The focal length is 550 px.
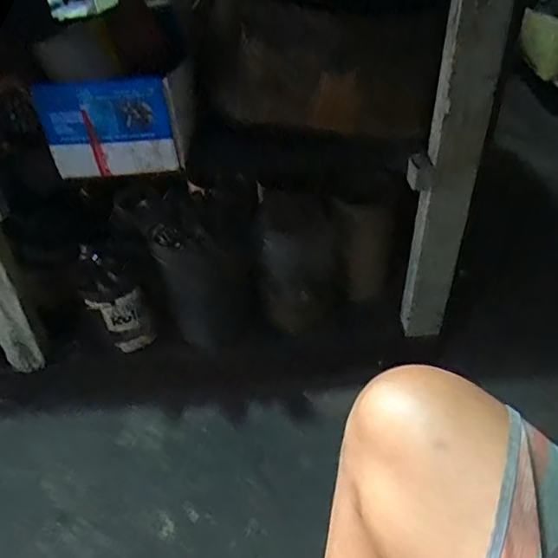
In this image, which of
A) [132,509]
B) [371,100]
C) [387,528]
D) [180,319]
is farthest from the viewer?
[180,319]

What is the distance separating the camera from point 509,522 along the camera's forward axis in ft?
1.227

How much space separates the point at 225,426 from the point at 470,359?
0.487m

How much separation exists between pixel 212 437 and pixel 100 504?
0.215 metres

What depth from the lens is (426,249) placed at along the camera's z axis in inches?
36.39

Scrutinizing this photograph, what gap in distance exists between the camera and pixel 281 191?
1.014 metres

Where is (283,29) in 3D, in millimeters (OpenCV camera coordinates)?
(6, -324, 714)

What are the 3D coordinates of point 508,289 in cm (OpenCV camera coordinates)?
(44.8, 2.1, 107.7)

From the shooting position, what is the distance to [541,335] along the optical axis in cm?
106.8

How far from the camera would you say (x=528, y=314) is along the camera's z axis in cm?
106.7

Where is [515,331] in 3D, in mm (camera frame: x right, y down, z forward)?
(458, 102, 1070)

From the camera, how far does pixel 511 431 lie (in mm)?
413

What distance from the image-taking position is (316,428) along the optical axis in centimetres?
101.5

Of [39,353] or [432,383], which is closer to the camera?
[432,383]

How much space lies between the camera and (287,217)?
1.063 metres

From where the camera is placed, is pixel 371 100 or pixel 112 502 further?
pixel 112 502

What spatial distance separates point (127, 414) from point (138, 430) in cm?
4.0

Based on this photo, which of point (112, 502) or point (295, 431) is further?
point (295, 431)

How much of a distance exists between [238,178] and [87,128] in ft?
1.069

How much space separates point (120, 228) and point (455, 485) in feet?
2.301

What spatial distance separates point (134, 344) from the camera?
3.357 feet

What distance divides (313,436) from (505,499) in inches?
25.43

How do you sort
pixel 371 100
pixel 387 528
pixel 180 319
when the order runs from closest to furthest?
pixel 387 528
pixel 371 100
pixel 180 319
